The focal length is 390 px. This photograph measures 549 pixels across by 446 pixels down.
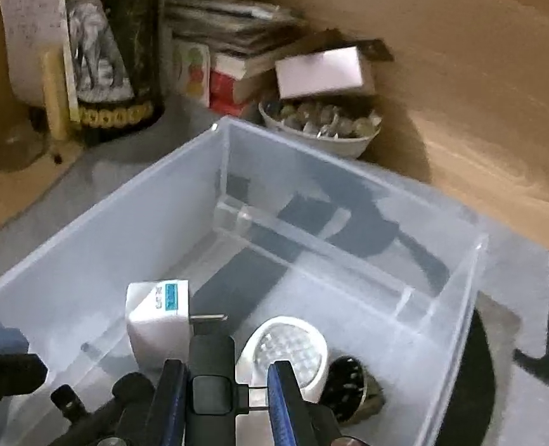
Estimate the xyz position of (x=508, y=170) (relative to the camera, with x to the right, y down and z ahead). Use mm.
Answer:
(227, -58, 329)

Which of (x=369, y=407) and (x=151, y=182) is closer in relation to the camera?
(x=369, y=407)

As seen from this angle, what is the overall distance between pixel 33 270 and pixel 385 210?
0.565 feet

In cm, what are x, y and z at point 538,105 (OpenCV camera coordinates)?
(24.0, -11.4, 28.4)

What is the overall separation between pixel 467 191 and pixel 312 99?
179 millimetres

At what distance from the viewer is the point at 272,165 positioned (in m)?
0.23

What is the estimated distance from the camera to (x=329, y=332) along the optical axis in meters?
0.21

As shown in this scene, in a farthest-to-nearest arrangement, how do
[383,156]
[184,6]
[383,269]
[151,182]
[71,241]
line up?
[383,156] > [184,6] > [383,269] > [151,182] > [71,241]

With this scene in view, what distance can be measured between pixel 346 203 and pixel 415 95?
0.644 feet

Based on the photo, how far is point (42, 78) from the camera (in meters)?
0.32

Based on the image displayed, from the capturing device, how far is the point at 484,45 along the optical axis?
28.6 cm

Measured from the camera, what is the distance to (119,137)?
29.2cm

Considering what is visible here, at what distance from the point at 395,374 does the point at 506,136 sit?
0.834 ft

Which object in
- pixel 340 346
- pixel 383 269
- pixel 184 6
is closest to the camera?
pixel 340 346

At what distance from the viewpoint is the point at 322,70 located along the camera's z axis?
0.30 meters

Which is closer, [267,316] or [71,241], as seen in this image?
[71,241]

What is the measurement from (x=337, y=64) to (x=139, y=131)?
168 millimetres

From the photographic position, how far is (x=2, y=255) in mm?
221

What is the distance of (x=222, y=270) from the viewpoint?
0.777 feet

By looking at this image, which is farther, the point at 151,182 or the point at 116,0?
the point at 116,0

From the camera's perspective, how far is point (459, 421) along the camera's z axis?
18.0cm

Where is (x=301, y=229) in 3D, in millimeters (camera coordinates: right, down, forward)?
(17, 4, 244)

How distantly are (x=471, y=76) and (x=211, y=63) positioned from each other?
0.753 ft
